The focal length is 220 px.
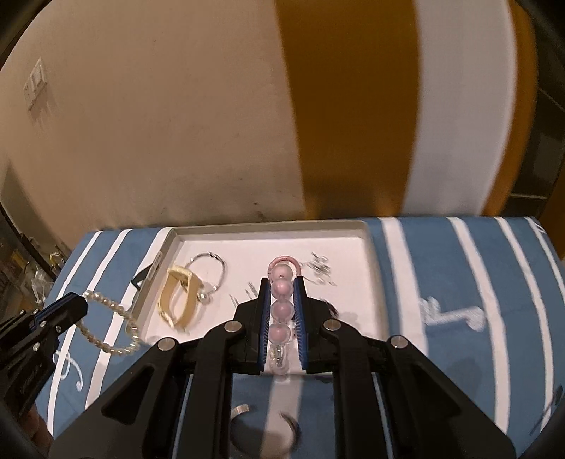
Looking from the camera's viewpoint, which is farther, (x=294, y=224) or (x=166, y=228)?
(x=166, y=228)

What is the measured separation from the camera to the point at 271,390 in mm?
170

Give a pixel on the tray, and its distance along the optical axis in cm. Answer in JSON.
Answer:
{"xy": [367, 247], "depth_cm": 26.8}

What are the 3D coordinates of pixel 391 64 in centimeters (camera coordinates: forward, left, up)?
(17.0, -12.5, 18.7)

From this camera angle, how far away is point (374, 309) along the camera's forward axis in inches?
8.38

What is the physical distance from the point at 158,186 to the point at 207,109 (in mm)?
191

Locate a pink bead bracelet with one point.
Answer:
(281, 300)

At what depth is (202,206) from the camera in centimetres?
38.7

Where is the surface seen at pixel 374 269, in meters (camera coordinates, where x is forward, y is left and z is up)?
(0.232, -0.108, -0.046)

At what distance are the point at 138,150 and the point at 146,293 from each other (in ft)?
0.805

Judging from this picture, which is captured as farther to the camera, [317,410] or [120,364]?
[120,364]

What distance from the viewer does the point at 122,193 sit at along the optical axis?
38.7cm

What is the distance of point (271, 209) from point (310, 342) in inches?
12.33

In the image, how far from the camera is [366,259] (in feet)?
0.864

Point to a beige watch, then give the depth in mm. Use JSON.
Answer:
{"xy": [176, 300], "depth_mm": 260}

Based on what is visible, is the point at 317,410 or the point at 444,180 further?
the point at 444,180

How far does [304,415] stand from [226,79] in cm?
38.4

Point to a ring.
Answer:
(240,410)

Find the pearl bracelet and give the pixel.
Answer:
(109, 324)

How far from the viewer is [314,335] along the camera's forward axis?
0.074 metres

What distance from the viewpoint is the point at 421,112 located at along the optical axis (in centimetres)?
21.0

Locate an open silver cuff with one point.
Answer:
(290,424)

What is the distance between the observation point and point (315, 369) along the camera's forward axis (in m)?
0.064
